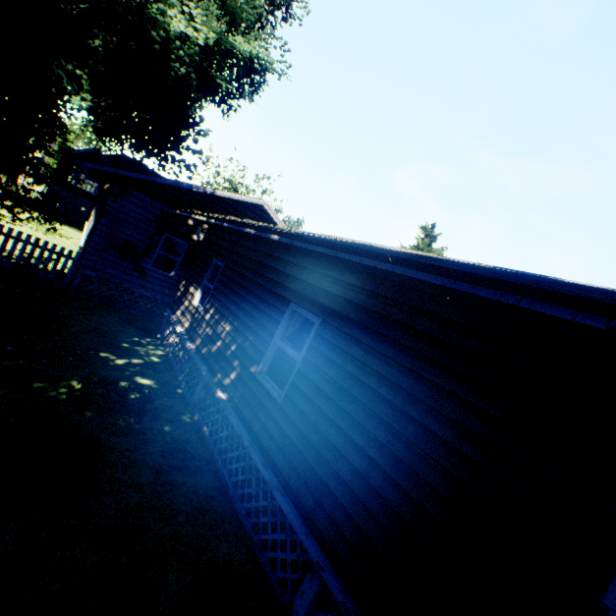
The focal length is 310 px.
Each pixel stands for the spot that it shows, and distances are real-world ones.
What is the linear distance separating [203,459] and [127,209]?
32.1 ft

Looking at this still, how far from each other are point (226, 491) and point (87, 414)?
2.99 meters

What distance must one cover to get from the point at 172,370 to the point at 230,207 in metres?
7.59

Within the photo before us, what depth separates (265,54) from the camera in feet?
74.8

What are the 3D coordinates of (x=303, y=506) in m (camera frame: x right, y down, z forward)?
(-0.06, 2.71, 4.29)

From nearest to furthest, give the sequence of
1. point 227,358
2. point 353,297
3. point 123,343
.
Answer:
point 353,297
point 227,358
point 123,343

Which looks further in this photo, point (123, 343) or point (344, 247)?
point (123, 343)

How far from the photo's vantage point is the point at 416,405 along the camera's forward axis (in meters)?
3.60

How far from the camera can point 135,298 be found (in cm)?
1528

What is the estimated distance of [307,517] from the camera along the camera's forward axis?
13.7ft

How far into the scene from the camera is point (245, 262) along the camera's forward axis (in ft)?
27.1

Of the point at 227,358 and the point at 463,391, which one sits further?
the point at 227,358

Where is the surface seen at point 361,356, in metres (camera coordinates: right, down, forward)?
(0.75, 0.68, 4.42)

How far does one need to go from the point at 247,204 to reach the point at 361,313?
11034 millimetres

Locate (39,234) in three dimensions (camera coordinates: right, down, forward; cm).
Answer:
(-1620, -445, 1899)

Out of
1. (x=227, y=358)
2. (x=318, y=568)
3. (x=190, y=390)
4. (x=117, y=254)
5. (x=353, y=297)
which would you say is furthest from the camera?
(x=117, y=254)

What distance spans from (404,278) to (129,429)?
5.93 metres

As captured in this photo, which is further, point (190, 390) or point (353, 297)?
point (190, 390)

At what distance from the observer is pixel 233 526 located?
16.4ft

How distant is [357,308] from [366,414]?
61.1 inches

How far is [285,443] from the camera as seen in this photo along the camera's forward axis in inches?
195

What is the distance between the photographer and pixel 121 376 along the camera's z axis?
7.75m

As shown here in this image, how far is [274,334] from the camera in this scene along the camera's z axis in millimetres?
6162
